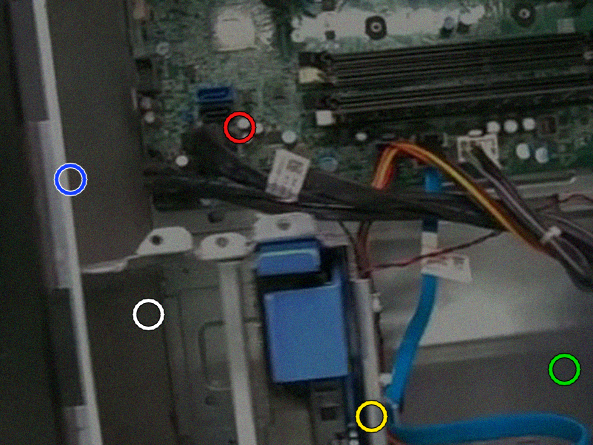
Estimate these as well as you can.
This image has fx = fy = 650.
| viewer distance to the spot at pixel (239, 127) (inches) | 12.7 |
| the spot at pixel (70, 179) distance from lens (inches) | 7.2 |
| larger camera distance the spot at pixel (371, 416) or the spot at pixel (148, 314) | spot at pixel (148, 314) |
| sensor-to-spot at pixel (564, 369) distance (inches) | 13.0 |
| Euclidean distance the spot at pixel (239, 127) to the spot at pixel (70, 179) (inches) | 5.8 |
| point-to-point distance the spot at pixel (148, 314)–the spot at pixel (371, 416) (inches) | 6.0 |
